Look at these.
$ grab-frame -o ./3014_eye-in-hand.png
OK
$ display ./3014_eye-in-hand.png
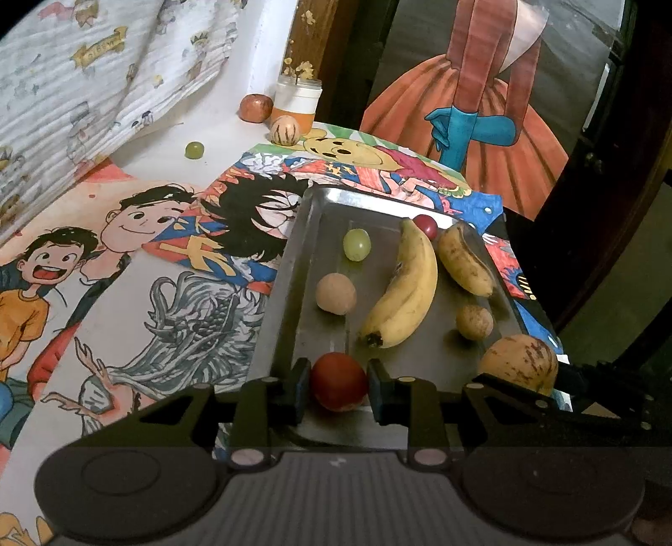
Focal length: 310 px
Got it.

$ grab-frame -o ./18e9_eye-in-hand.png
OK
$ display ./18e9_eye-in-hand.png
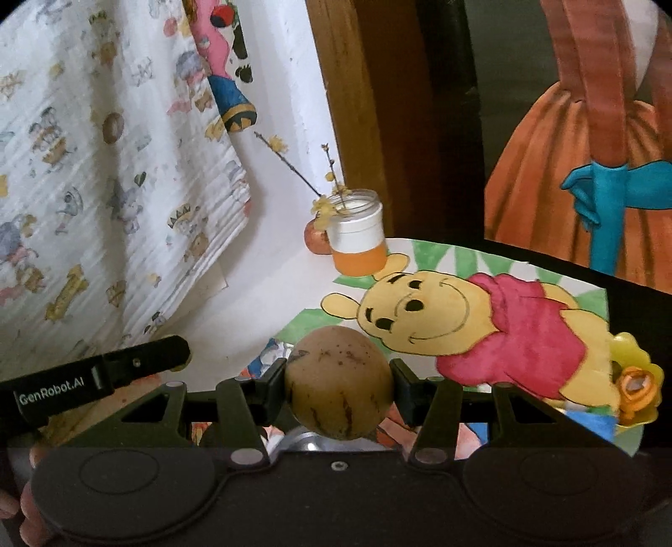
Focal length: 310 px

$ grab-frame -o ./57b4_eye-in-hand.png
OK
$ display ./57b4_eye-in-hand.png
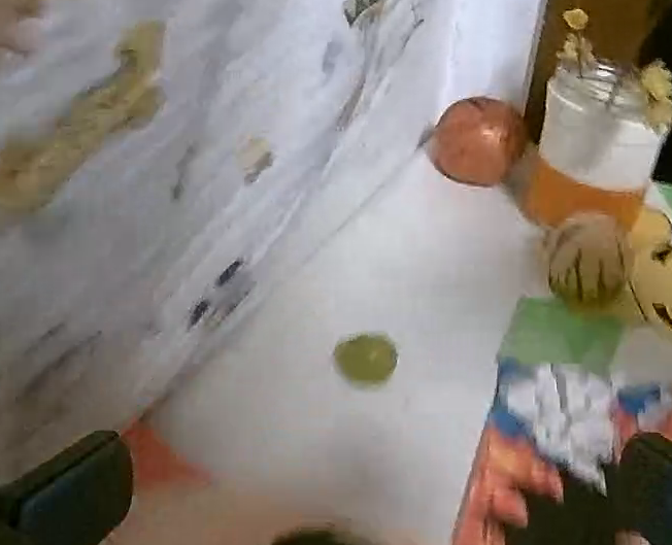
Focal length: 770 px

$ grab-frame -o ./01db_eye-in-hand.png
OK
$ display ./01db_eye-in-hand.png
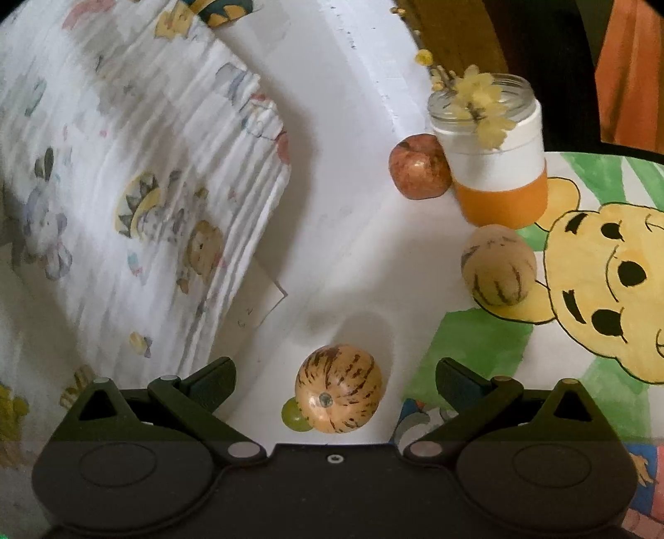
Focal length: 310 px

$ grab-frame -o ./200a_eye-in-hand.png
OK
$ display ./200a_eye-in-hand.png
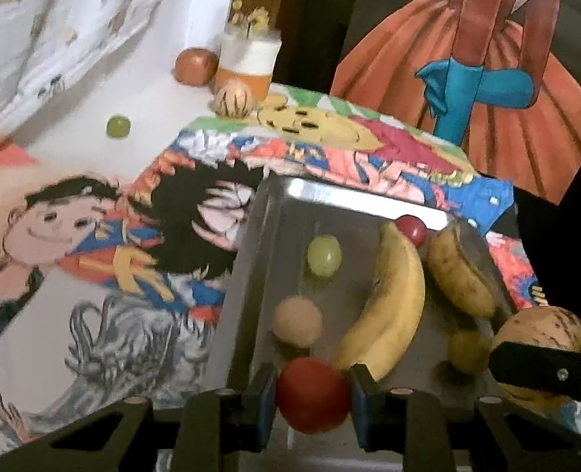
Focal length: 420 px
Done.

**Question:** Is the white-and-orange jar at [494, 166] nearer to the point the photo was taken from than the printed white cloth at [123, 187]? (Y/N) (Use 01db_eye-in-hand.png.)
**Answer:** N

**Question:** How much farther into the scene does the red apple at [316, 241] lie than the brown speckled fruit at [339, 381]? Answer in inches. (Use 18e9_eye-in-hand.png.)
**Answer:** 15.0

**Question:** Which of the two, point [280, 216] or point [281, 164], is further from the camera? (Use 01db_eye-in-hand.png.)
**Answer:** point [280, 216]

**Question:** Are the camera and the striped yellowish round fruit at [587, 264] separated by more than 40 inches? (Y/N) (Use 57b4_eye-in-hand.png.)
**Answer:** N

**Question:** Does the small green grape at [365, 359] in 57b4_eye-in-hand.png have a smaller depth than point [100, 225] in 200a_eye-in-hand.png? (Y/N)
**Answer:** N

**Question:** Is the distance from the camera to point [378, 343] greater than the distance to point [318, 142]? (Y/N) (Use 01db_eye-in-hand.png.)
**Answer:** N

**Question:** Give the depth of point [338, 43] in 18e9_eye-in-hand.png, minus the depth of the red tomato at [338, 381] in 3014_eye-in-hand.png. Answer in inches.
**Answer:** 8.2

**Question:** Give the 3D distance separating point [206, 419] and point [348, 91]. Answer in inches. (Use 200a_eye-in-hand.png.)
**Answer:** 32.8

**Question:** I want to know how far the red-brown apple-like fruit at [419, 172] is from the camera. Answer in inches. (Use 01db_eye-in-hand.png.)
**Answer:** 10.0

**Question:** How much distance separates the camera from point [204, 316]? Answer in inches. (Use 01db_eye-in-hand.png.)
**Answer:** 7.0

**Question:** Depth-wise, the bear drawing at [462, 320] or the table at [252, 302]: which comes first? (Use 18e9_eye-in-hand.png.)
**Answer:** bear drawing

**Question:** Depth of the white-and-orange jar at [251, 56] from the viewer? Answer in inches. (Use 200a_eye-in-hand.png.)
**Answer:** 20.2

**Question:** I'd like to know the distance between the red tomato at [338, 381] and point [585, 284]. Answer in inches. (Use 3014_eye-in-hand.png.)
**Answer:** 34.0

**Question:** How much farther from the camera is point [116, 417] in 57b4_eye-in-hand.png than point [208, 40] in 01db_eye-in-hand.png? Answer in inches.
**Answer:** 4.7

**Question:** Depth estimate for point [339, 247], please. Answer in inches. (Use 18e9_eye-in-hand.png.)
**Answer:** 16.6

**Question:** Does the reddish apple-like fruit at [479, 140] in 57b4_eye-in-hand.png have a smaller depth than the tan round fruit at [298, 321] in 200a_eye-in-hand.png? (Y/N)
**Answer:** N

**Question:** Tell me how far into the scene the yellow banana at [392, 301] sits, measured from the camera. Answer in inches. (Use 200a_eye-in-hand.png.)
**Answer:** 8.8

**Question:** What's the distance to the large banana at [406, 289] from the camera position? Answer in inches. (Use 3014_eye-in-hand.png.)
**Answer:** 7.9

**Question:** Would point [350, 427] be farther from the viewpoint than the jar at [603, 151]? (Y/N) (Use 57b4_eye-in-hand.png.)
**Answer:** N

